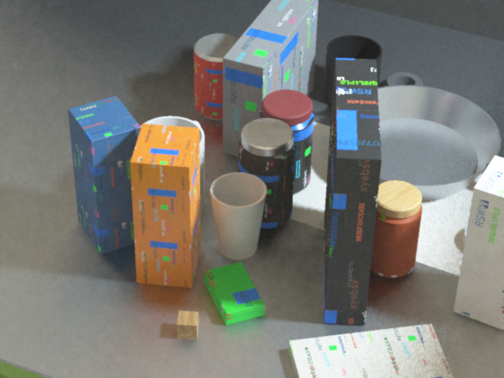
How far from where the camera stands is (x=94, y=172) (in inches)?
60.56

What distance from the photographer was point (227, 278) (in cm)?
156.4

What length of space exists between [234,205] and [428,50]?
55.2 cm

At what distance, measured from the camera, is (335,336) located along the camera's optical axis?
58.78 inches

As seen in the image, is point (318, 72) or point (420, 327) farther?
point (318, 72)

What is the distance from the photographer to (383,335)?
1.50m

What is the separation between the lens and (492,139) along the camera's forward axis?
1.77m

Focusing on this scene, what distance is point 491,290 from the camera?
1.50m

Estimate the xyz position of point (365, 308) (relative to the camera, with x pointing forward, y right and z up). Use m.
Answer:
(1.511, 0.138, -0.144)

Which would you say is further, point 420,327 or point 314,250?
point 314,250

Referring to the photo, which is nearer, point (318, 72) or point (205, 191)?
point (205, 191)

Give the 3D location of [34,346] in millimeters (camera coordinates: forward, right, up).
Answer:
(1495, -260, -189)

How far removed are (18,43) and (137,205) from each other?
0.62 metres

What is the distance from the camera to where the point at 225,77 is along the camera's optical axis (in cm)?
171.5

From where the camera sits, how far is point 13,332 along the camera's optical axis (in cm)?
151.2

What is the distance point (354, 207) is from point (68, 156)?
536 mm

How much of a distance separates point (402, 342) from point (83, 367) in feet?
1.24
